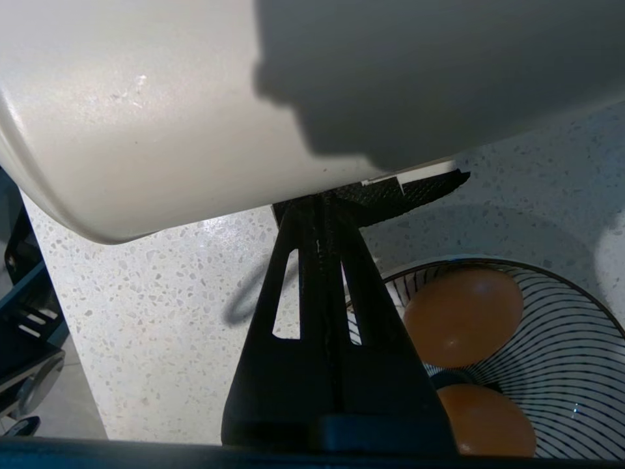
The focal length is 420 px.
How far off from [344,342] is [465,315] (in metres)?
0.138

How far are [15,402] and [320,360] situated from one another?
2.368 ft

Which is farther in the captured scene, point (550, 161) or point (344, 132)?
point (550, 161)

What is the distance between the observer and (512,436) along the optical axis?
0.217 meters

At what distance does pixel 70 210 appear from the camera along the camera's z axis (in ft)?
0.209

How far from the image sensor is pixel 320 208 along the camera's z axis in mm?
115

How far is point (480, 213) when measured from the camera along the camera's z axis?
0.760 ft

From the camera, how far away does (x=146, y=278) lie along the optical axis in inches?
9.32

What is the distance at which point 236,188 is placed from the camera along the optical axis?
6.6cm

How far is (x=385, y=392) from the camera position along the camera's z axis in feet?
0.238

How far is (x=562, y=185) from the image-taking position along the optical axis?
0.229 meters

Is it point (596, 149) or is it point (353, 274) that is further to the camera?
point (596, 149)

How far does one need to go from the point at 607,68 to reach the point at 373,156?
0.036m

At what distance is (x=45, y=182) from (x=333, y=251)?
0.214 ft

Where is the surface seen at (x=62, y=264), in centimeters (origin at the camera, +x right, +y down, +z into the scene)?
(-14.7, 1.7, 23.3)

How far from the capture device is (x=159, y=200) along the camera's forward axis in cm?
6.6

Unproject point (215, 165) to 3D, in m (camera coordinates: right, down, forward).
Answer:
(-0.014, -0.010, 0.062)

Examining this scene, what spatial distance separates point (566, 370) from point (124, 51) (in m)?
0.273

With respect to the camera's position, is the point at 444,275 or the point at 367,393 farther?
the point at 444,275

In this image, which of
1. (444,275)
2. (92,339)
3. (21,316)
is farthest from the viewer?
(21,316)

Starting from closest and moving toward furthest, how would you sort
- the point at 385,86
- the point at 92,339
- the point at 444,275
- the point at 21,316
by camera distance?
1. the point at 385,86
2. the point at 444,275
3. the point at 92,339
4. the point at 21,316

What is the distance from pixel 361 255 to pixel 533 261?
173 millimetres

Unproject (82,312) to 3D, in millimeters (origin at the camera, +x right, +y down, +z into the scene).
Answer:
(-139, 47, 242)
